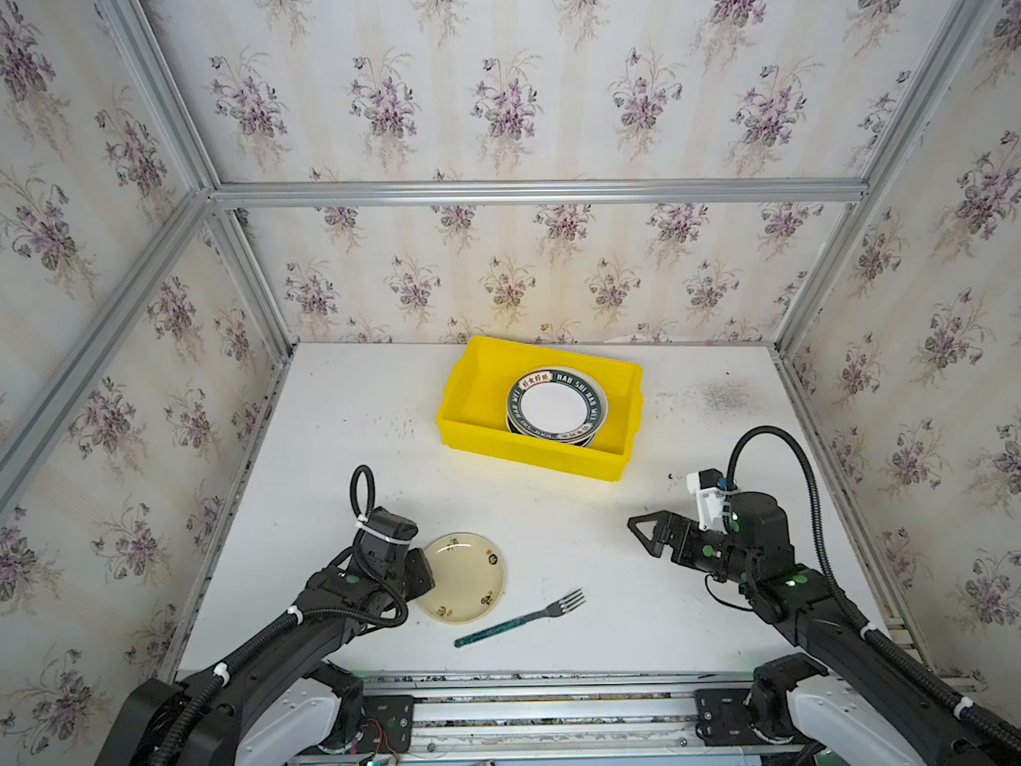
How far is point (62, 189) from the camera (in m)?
0.67
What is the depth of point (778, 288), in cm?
119.2
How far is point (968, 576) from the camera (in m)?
0.80
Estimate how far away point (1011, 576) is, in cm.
73.6
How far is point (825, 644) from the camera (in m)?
0.56
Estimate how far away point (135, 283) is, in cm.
76.4
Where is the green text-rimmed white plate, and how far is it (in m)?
(569, 406), 1.051 m
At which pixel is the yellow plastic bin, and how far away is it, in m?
(471, 416), 1.119 m
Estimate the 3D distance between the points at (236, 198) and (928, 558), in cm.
135.6
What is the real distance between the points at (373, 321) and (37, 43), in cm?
68.9
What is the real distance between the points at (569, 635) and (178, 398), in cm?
76.3
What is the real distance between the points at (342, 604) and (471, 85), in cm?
82.7
